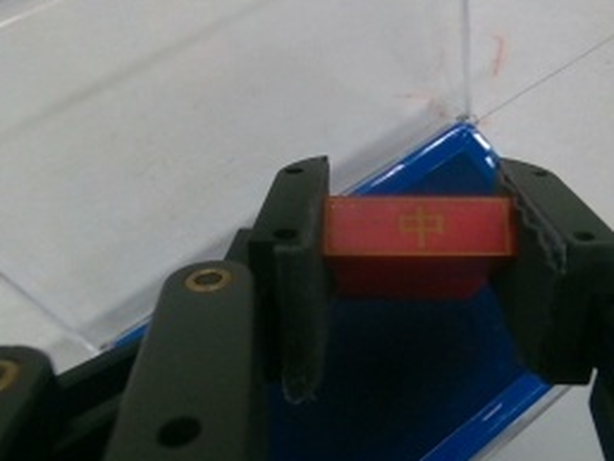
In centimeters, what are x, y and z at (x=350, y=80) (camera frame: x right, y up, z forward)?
(1.7, 5.7, 19.9)

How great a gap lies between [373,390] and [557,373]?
67mm

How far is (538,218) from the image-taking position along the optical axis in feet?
0.277

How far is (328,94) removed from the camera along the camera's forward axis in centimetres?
19.7

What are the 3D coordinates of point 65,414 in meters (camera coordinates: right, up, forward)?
(-0.031, -0.024, 0.071)

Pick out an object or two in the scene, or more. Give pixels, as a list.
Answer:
- small red block [419, 225]

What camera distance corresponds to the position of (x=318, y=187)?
0.100 metres

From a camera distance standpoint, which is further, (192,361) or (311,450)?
(311,450)

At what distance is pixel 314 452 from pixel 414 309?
0.160ft

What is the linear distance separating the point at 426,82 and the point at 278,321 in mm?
143

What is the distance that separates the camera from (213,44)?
8.17 inches

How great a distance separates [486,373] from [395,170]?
0.068 meters

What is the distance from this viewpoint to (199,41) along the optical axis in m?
0.208

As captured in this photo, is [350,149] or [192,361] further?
[350,149]

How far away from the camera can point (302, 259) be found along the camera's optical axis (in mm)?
80

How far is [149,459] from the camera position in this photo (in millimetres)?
51

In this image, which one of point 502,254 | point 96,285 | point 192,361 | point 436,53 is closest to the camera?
point 192,361

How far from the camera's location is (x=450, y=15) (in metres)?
0.209
